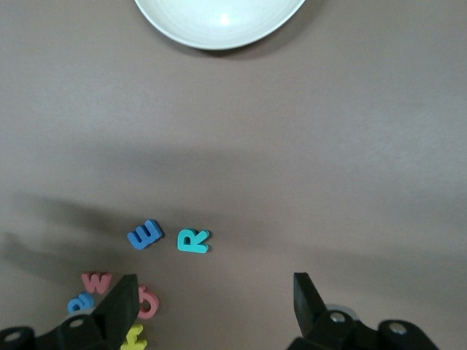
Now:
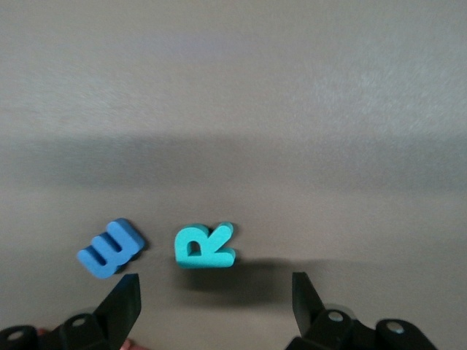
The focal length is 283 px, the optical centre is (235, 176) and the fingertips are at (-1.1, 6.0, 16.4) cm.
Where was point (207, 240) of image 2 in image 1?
[194, 237]
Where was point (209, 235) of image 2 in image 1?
[196, 235]
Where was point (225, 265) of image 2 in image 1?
[201, 252]
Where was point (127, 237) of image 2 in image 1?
[154, 229]
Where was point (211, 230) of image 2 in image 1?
[197, 232]
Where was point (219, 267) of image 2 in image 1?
[198, 252]
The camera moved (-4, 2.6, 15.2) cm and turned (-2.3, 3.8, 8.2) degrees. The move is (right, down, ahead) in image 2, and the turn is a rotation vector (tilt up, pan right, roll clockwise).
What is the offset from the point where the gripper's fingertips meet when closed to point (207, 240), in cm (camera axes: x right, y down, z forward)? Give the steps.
In image 1: (194, 237)
Lens distortion: small, but the point shifts too little to triangulate reliably
Depth: about 16.4 cm
Right of the camera = (x - centre x) * depth / focal length = (207 - 235) * 16.4 / 283 = -1.6 cm
Down from the camera = (y - centre y) * depth / focal length = (240 - 176) * 16.4 / 283 = 3.7 cm
From the fingertips = (right, down, depth) - fingertips = (-1.6, 3.7, 16.4) - (-1.1, 6.0, 16.4) = (-0.5, -2.3, 0.0) cm
Between the fingers? no
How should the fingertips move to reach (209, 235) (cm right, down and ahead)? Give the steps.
In image 1: (196, 235)
Lens distortion: small, but the point shifts too little to triangulate reliably
Depth: about 16.7 cm
Right of the camera = (x - centre x) * depth / focal length = (209 - 235) * 16.7 / 283 = -1.5 cm
Down from the camera = (y - centre y) * depth / focal length = (235 - 176) * 16.7 / 283 = 3.5 cm
From the fingertips = (right, down, depth) - fingertips = (-1.5, 3.5, 16.7) - (-1.1, 6.0, 16.4) = (-0.4, -2.5, 0.3) cm
Between the fingers? no
